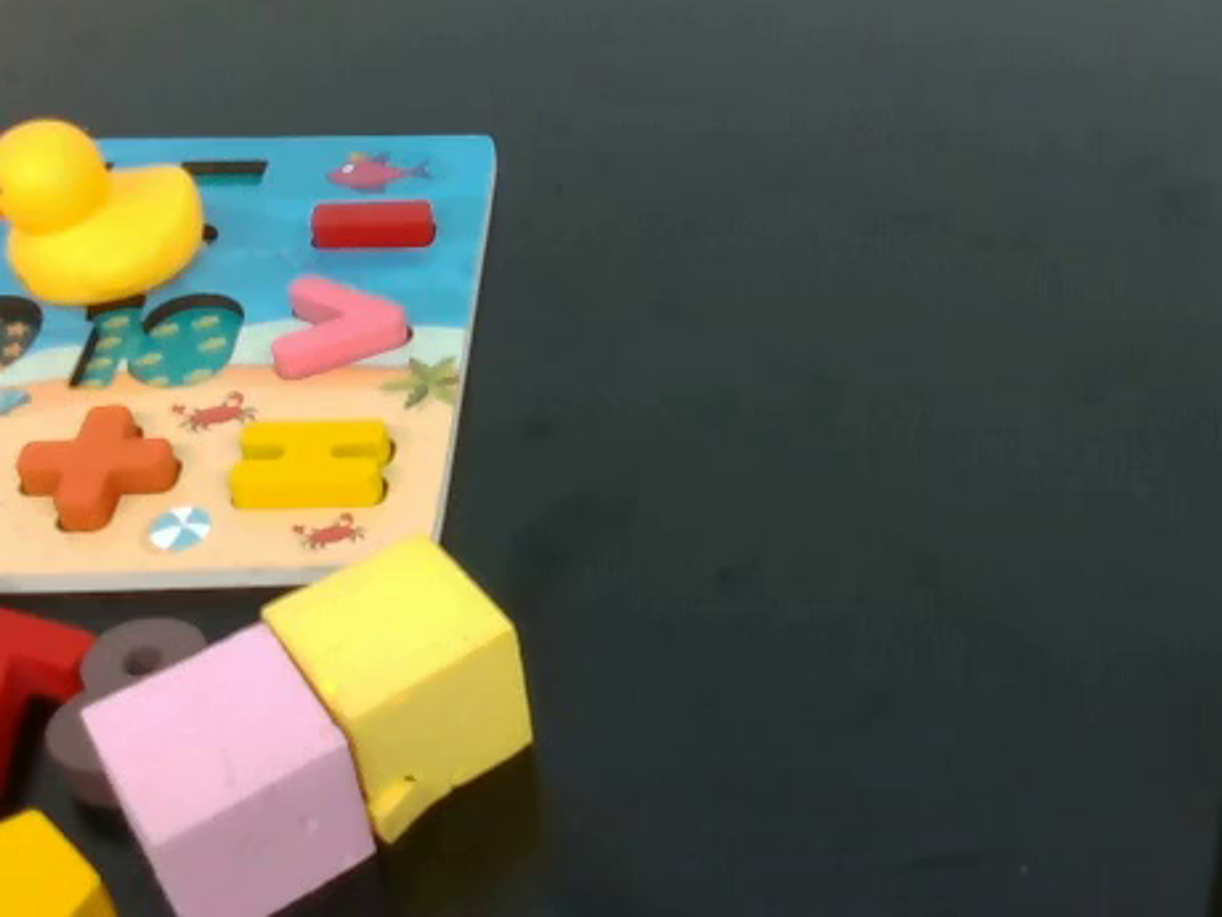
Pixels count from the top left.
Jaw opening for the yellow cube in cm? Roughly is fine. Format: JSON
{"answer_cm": 4}

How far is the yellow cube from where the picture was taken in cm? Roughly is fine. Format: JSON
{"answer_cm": 28}

